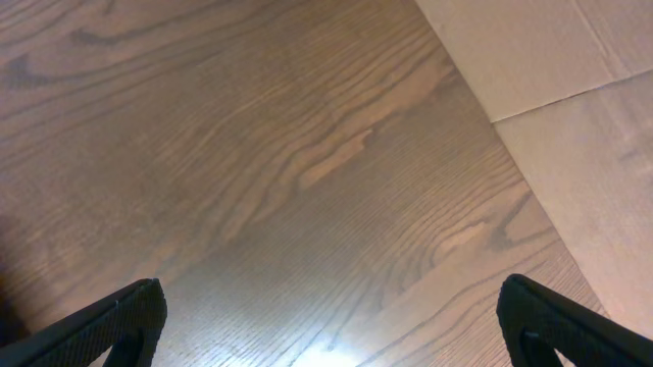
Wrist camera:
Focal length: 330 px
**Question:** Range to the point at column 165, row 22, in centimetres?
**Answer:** 38.3 centimetres

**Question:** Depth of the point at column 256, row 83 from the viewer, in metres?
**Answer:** 0.400 metres

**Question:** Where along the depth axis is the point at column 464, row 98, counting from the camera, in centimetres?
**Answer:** 45.5 centimetres

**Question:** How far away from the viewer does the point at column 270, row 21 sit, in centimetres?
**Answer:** 40.8 centimetres

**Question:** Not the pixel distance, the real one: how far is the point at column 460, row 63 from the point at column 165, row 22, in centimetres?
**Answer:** 37.7 centimetres

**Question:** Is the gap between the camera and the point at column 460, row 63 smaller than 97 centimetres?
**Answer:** yes

